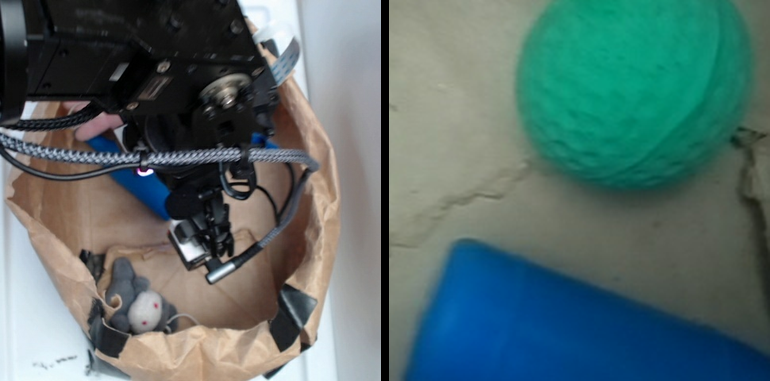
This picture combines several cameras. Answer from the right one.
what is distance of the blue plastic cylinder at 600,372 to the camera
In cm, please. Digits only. 10
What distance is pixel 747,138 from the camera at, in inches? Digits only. 5
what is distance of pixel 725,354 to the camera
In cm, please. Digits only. 11
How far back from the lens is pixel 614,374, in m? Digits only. 0.10
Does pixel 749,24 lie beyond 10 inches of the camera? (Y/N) N
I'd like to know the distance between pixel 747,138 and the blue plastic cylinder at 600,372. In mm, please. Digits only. 50
